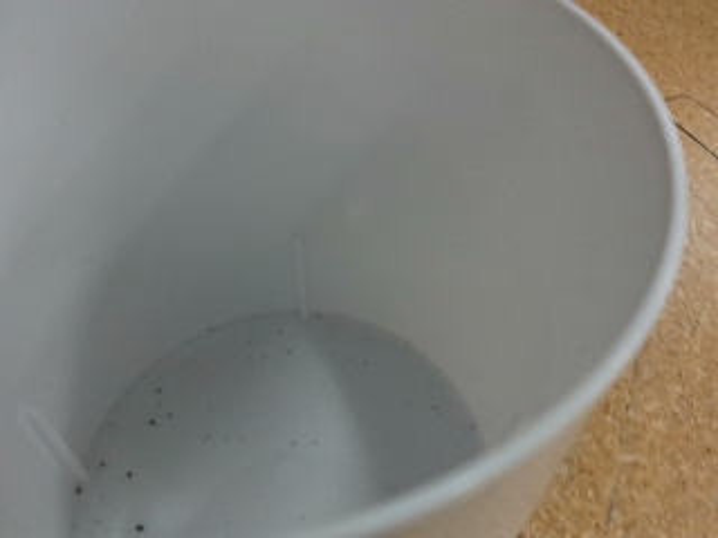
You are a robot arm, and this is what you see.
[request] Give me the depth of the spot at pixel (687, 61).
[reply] 32.6 cm
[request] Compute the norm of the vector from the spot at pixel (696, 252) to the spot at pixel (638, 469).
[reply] 9.2 cm
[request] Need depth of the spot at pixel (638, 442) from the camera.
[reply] 17.7 cm
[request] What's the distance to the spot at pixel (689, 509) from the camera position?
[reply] 16.5 cm
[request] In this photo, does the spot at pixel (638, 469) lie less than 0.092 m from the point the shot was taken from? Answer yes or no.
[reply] no
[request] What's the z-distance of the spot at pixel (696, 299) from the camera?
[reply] 21.5 cm
